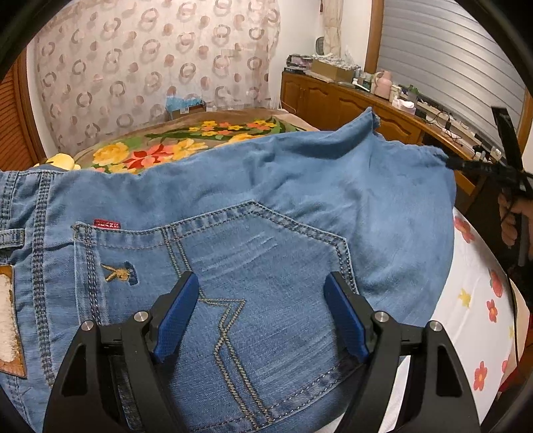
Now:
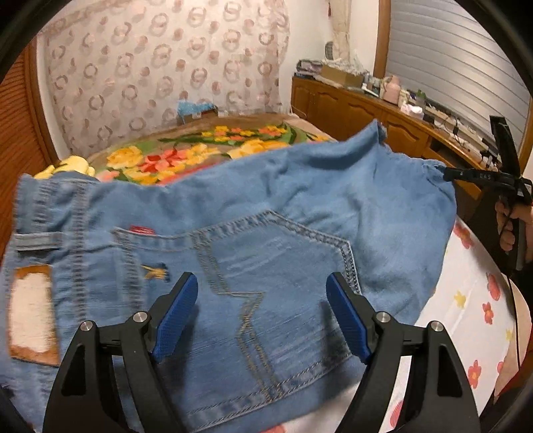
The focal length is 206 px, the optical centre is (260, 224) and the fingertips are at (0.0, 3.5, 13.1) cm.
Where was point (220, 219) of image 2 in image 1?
[195, 211]
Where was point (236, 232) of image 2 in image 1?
[213, 226]
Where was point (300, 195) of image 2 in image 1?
[289, 184]
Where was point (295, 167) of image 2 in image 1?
[283, 154]
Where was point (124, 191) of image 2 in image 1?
[91, 179]
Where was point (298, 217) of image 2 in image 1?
[286, 208]
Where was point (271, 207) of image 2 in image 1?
[255, 197]
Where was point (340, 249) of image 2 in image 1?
[335, 248]
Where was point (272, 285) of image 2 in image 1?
[255, 291]
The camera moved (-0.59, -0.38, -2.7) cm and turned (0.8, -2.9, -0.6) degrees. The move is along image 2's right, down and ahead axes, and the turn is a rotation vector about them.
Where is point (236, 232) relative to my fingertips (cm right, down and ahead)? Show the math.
Same point in image 1: (213, 226)
Lens distortion: too large to triangulate
Depth by eye ~ 16.8 cm
Right of the camera = (x - centre x) * depth / focal length = (236 - 260) * 16.8 / 206 = -2.0 cm
Down from the camera = (y - centre y) * depth / focal length = (232 - 224) * 16.8 / 206 = 0.7 cm
Offset = (right, down, depth) - fingertips = (-2.0, 0.7, 16.8) - (0.0, 3.5, 13.1) = (-2.0, -2.8, 3.7) cm
Between the fingers? no
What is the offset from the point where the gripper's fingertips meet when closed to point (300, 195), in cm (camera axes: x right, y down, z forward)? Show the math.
Same point in image 1: (289, 184)
Lens distortion: small
Corrected for the turn = (289, 184) rotated by (-0.8, 2.9, 0.6) degrees = (300, 187)
Shift in y = 187 - 195 = -8 px, too small to triangulate
Depth by eye ~ 19.9 cm
Right of the camera = (x - centre x) * depth / focal length = (300 - 260) * 19.9 / 206 = 3.9 cm
Down from the camera = (y - centre y) * depth / focal length = (195 - 224) * 19.9 / 206 = -2.8 cm
Offset = (right, down, depth) - fingertips = (3.9, -2.8, 19.9) - (0.0, 3.5, 13.1) = (3.9, -6.3, 6.8) cm
Between the fingers? no
